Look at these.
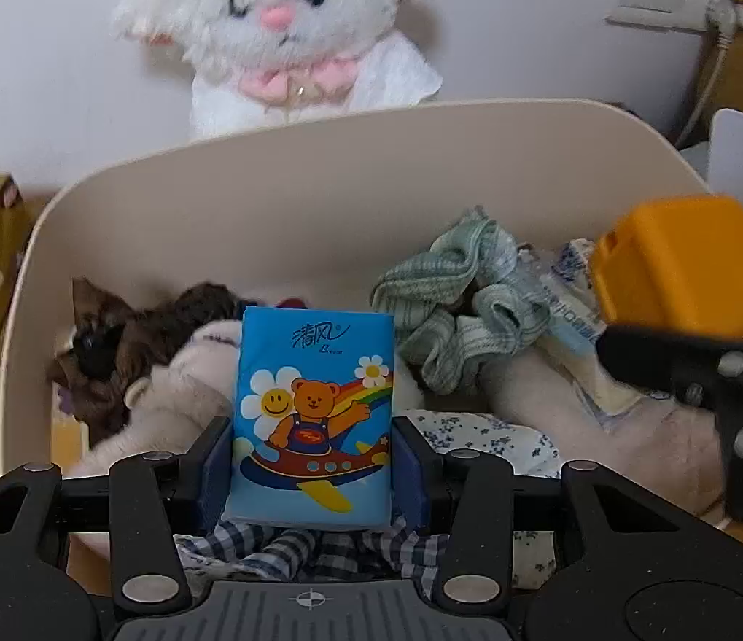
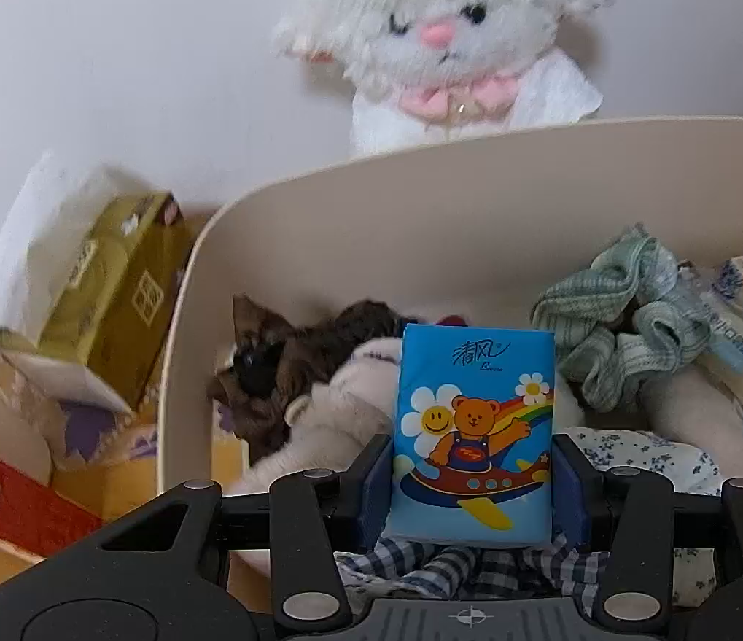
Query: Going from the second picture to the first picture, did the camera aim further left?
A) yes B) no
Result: B) no
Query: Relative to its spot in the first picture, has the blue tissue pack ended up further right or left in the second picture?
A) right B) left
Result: A) right
